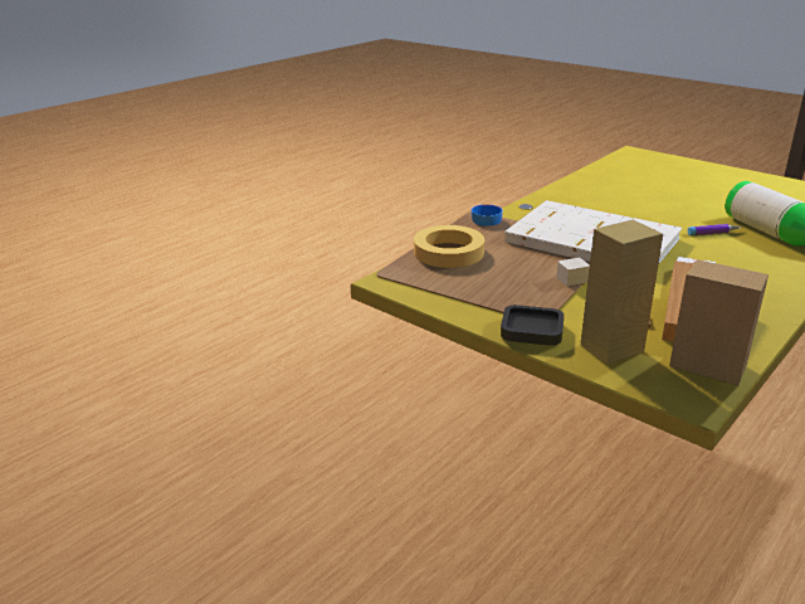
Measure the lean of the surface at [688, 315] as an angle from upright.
0 deg

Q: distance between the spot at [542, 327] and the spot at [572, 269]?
0.149 metres

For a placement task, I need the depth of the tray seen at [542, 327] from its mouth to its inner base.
0.008 metres

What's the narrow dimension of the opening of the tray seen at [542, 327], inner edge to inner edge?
0.057 metres

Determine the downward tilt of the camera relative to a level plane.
29 deg

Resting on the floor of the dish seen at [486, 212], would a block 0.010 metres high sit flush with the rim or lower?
Yep

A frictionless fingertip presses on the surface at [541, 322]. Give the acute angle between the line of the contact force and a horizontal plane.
90 deg

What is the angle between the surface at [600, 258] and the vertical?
0 deg

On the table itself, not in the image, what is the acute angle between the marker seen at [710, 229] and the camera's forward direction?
82 deg

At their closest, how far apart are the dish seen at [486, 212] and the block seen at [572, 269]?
0.215 metres

